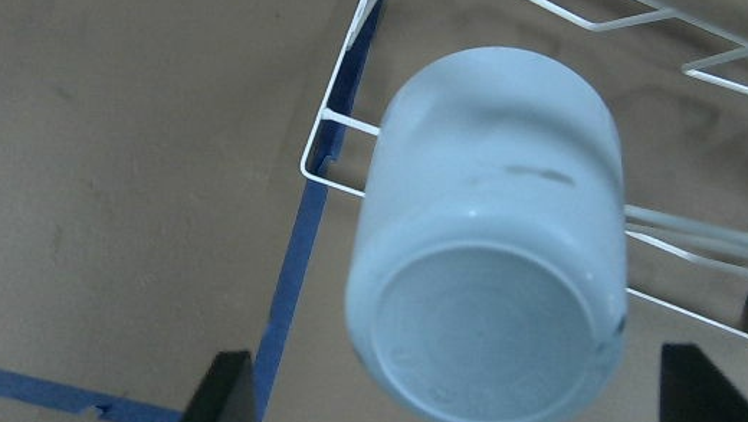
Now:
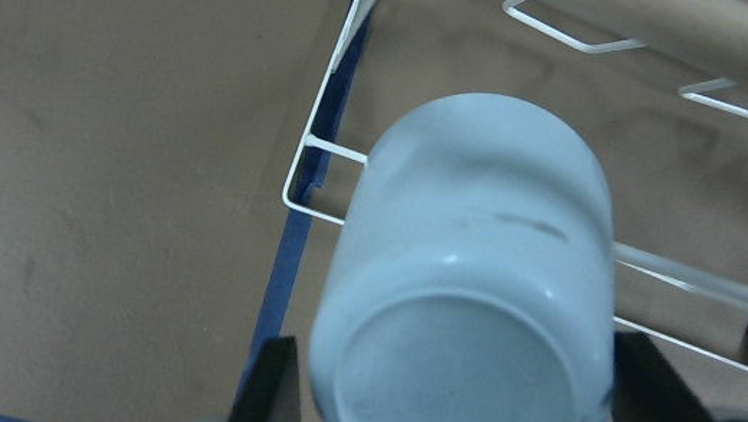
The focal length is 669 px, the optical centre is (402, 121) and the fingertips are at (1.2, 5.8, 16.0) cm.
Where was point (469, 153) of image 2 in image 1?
[488, 104]
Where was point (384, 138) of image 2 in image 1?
[403, 94]
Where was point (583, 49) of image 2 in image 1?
[589, 27]
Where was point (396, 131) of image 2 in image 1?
[415, 85]
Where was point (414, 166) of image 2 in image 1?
[435, 119]
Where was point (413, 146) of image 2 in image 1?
[433, 98]
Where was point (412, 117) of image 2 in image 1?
[430, 70]
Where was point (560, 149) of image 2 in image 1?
[575, 99]
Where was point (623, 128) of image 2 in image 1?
[628, 104]
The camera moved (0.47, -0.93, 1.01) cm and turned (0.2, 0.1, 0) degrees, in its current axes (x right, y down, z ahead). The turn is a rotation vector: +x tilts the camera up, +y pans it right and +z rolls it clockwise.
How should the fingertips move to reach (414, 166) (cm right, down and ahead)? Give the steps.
Match in image 1: (435, 119)
Lens distortion: small
Corrected for the turn = (435, 119) rotated by (-0.2, -0.1, 0) degrees = (434, 121)
Shift in y = 121 - 166 = -45 px
Pixels from centre = 121 - 121 = 0 px
Depth = (focal length * move down - pixels from centre * move ahead) / shift = (669 * (-0.93) - 0 * 1.01) / (-45) = (-622.17 - 0) / (-45) = -622.17 / (-45) = 13.8 cm
Right of the camera = (x - centre x) * depth / focal length = (414 - 402) * 13.8 / 669 = 0.2 cm
Down from the camera = (y - centre y) * depth / focal length = (166 - 121) * 13.8 / 669 = 0.9 cm
Offset = (right, down, depth) - fingertips = (0.2, 0.9, 13.8) - (1.2, 5.8, 16.0) = (-1.0, -4.9, -2.2) cm
Would closing now pinch that exact spot? no
